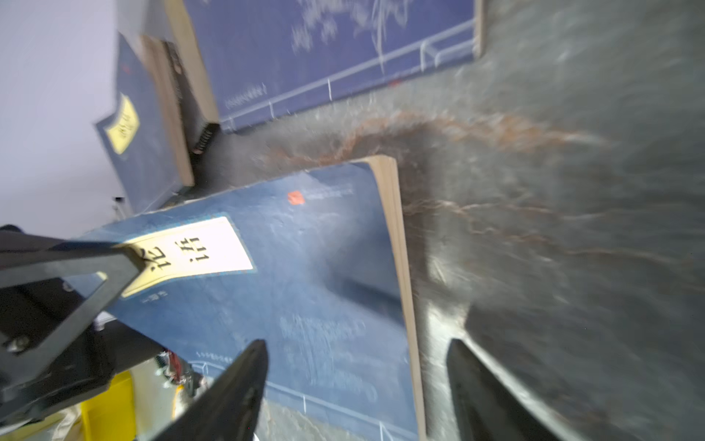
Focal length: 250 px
Would a gripper entering from the left border of the photo reach the yellow label near x=196, y=248 sooner than one entering from the right border?
Answer:
yes
If every pixel's y were replaced by height minus y, which side would the yellow label near x=196, y=248 land on, left or right?
Answer:
left
